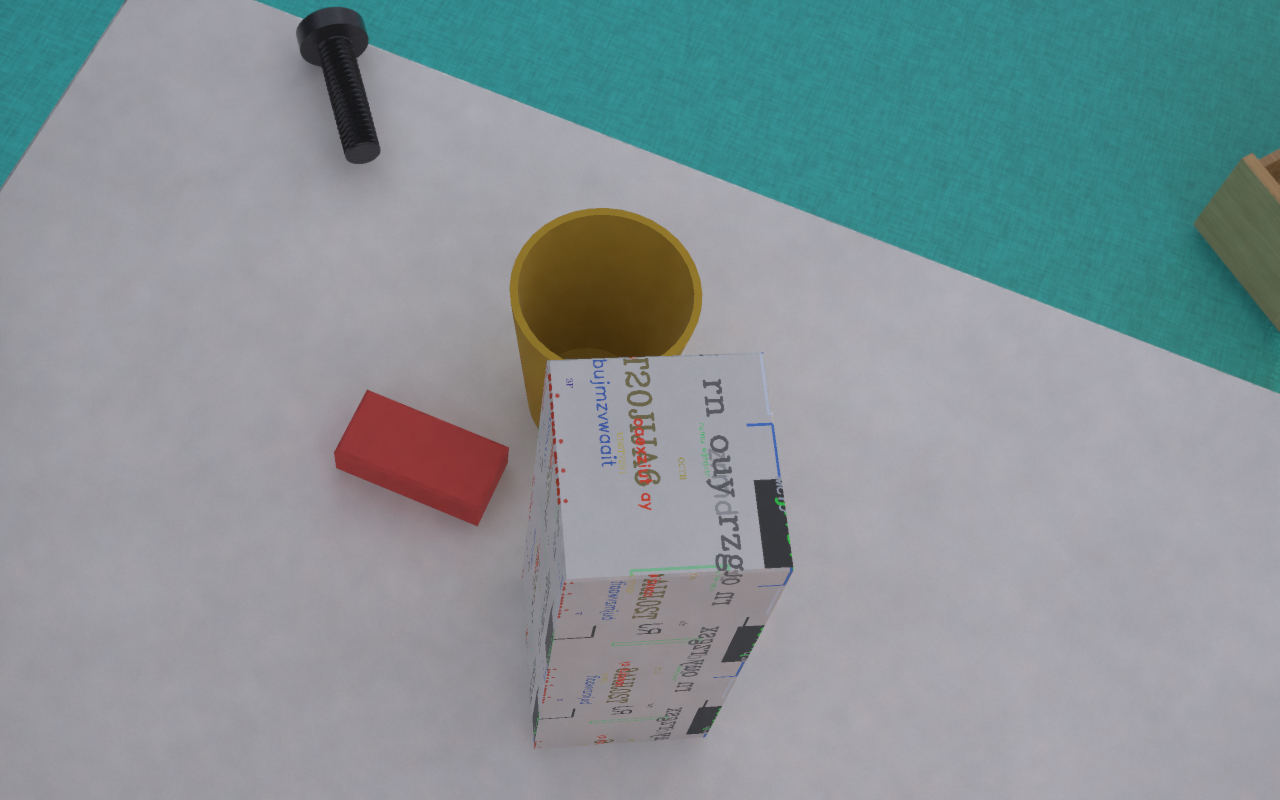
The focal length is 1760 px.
line length the block at (421, 457) to the box at (649, 544) - 21.0cm
the cup at (600, 293) depth value - 70.1cm
the block at (421, 457) z-depth - 69.0cm
3D dist the bolt at (339, 65) to the spot at pixel (331, 679) - 26.6cm
camera range to the spot at pixel (331, 679) - 66.8cm
spatial distance the cup at (600, 293) to the spot at pixel (636, 255) - 3.2cm
